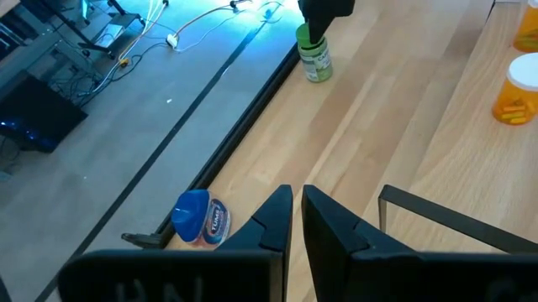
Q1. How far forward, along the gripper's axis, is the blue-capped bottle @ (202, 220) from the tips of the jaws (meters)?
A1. 0.197 meters

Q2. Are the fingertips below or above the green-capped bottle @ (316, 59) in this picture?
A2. Below

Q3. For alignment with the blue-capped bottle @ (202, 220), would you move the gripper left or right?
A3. Left

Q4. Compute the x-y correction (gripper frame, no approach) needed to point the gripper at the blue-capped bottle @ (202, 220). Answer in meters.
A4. Left 0.099 meters; down 0.141 meters

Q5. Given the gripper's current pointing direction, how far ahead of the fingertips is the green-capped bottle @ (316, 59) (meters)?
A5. 0.391 meters

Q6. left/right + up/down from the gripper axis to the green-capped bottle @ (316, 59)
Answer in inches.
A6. Right 2.5 inches; up 1.9 inches

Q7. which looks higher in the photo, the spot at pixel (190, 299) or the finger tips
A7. The finger tips

